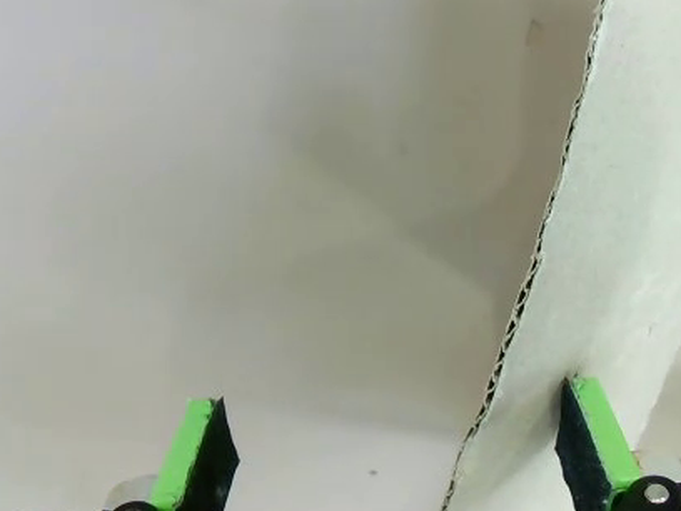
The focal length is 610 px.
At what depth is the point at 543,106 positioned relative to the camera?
0.27m

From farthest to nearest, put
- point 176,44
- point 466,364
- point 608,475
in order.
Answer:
point 466,364 → point 176,44 → point 608,475

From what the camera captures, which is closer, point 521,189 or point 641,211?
point 641,211

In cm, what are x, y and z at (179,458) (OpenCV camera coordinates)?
(-3.3, 4.2, 11.8)

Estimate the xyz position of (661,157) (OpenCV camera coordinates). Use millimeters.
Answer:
(76, -22, 128)

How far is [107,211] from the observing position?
0.28 m

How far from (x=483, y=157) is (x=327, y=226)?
0.265ft

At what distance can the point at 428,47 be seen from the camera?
0.26 meters

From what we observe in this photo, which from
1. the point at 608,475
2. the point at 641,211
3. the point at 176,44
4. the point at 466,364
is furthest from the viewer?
the point at 466,364

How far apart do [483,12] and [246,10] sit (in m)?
0.11

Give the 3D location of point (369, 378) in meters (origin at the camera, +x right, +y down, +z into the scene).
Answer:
(0.015, 0.064, 0.313)

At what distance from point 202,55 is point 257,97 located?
32mm

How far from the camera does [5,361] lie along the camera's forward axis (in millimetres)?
302

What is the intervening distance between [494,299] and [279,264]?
0.362ft

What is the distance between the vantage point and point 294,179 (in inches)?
10.99

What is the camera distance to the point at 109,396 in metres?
0.31

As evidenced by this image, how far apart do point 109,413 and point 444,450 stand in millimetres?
189

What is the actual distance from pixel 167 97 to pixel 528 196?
17.9cm

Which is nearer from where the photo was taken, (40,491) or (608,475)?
(608,475)

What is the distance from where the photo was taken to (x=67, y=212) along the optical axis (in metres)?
0.28

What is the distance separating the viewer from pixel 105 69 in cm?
25.9

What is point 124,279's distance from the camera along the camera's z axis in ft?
0.95

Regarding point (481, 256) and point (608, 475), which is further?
point (481, 256)
